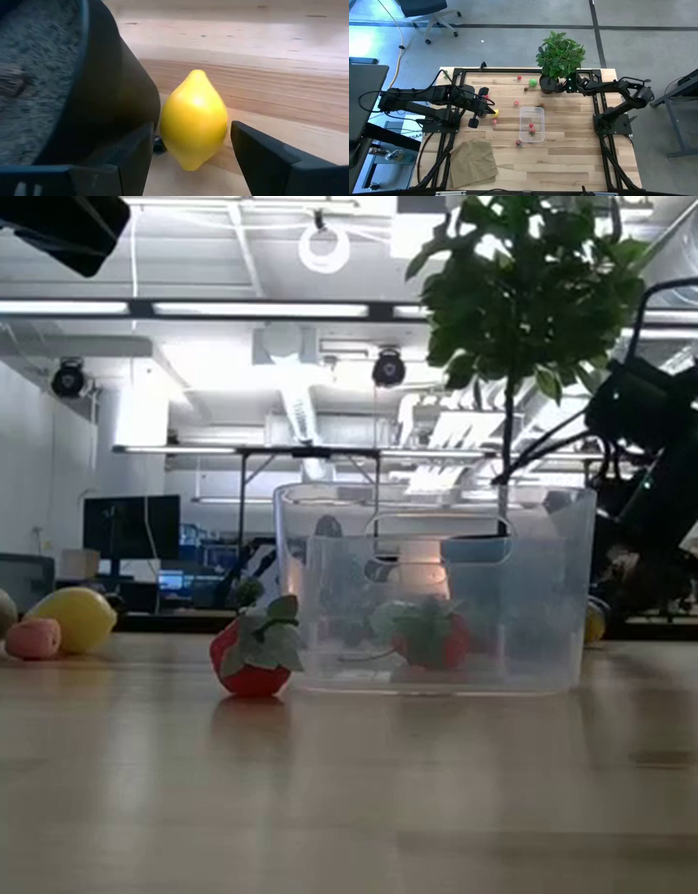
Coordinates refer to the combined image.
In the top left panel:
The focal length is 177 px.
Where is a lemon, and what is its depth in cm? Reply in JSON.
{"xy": [194, 119], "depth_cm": 9.7}
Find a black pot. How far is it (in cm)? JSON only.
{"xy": [81, 93], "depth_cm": 6.5}
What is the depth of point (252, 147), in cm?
8.1
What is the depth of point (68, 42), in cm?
8.7
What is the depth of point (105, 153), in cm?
6.7
